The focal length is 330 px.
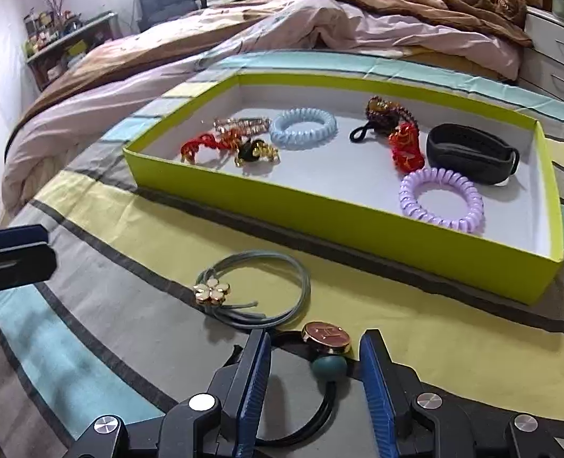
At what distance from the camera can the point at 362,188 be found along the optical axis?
0.193 meters

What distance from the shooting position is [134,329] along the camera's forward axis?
0.498ft

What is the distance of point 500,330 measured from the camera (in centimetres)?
11.8

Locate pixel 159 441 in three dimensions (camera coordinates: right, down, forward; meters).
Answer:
(-0.030, 0.048, 0.060)

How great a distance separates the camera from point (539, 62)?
79.2cm

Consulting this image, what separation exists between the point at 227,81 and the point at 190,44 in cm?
65.6

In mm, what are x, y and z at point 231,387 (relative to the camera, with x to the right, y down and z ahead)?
(-15, 43, 82)

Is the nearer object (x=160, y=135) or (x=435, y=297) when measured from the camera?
(x=435, y=297)

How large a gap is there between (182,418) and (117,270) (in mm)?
140

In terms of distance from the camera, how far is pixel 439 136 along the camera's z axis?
0.212m

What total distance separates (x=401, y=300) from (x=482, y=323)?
4.0 centimetres

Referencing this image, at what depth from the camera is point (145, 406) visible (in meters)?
0.121

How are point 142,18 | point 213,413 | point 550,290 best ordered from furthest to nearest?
point 142,18, point 550,290, point 213,413

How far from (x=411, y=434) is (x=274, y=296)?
9.6 centimetres

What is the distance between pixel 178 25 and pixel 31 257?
1694 millimetres

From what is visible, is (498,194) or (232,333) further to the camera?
(498,194)

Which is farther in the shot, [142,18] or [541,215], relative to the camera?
[142,18]

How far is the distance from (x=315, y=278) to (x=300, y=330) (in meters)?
0.029

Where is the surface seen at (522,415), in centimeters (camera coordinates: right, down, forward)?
(6.2, 4.7, 5.7)

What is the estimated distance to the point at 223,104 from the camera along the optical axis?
300 millimetres

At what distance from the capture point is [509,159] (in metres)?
0.171

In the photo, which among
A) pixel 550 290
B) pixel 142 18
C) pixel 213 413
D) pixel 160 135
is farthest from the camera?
pixel 142 18

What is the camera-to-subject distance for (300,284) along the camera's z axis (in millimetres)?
154
